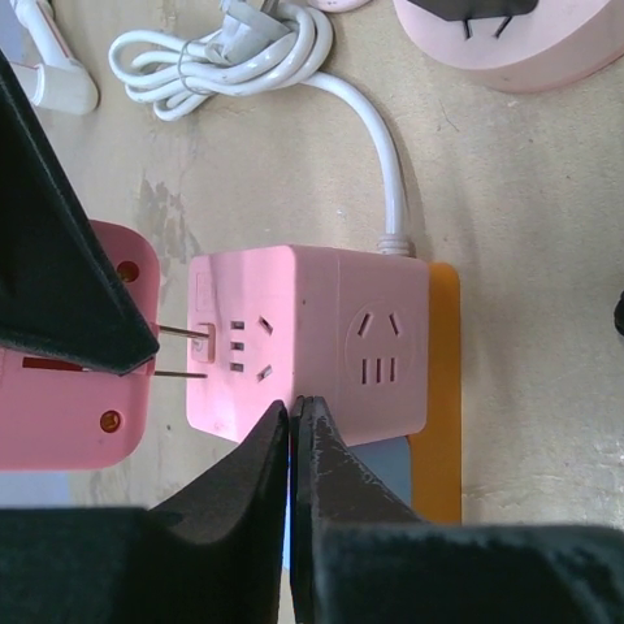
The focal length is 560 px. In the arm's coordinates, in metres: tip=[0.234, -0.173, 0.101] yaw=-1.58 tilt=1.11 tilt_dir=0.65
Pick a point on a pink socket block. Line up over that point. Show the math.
Pink socket block: at (312, 312)
Where the gripper would land: (377, 395)
Offset right in the image ≈ -0.002 m
Offset up in the image ≈ 0.025 m
Image right, in the arm's axes = (cos(yaw), sin(yaw)) = (cos(-1.58), sin(-1.58)) = (-0.009, -1.000)
Image up, in the arm's axes = (-sin(yaw), cos(yaw)) = (1.000, -0.009)
Move = offset right × image right + offset up × image up = -0.002 × (-0.009, -1.000) + 0.025 × (1.000, -0.009) = (0.025, 0.002) m
New position = tip + move = (0.234, -0.173) + (0.025, 0.002) = (0.259, -0.171) m
Length of the move = √(0.025² + 0.002²) = 0.025 m
Lined up to begin with (within 0.02 m)? 0.025 ≥ 0.02, so no
